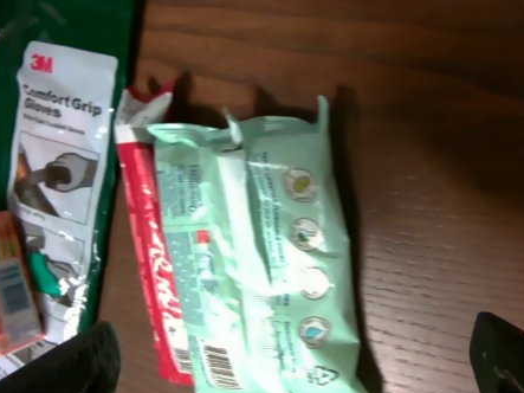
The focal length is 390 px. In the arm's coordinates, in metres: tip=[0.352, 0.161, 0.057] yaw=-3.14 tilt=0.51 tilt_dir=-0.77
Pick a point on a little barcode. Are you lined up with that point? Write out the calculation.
Little barcode: at (218, 363)
Spot straight below the gripper: (340, 295)
Error right in the image ≈ -0.052 m
Error up in the image ≈ -0.036 m
Image right, in the arm's axes = (cos(yaw), sin(yaw)) = (cos(-3.14), sin(-3.14)) = (-1.000, -0.002)
Image up, in the arm's axes = (-sin(yaw), cos(yaw)) = (0.002, -1.000)
Move = error right × image right + error up × image up = -0.052 × (-1.000, -0.002) + (-0.036) × (0.002, -1.000) = (0.052, 0.036) m
Target = tip + move = (0.352, 0.161) + (0.052, 0.036) = (0.404, 0.197) m
Length of the move = √(0.052² + 0.036²) = 0.063 m
Lined up (within 0.02 m)? 0.063 ≥ 0.02, so no
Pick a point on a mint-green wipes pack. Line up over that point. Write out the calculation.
Mint-green wipes pack: at (280, 272)
Spot straight below the gripper: (340, 295)
Error right in the image ≈ -0.022 m
Error up in the image ≈ 0.007 m
Image right, in the arm's axes = (cos(yaw), sin(yaw)) = (cos(-3.14), sin(-3.14)) = (-1.000, -0.002)
Image up, in the arm's axes = (-sin(yaw), cos(yaw)) = (0.002, -1.000)
Move = error right × image right + error up × image up = -0.022 × (-1.000, -0.002) + 0.007 × (0.002, -1.000) = (0.022, -0.007) m
Target = tip + move = (0.352, 0.161) + (0.022, -0.007) = (0.374, 0.154) m
Length of the move = √(0.022² + (-0.007)²) = 0.023 m
Lined up before moving (within 0.02 m)? 0.023 ≥ 0.02, so no
